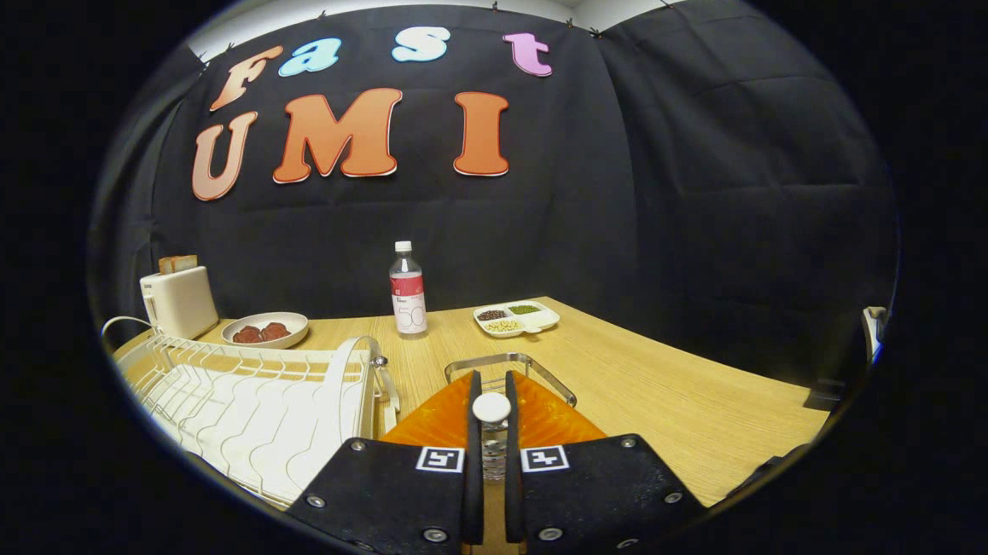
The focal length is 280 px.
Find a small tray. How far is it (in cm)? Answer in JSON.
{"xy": [534, 321], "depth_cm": 47.9}
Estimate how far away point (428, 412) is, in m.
0.098
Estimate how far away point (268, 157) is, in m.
0.543
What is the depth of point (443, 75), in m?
0.658
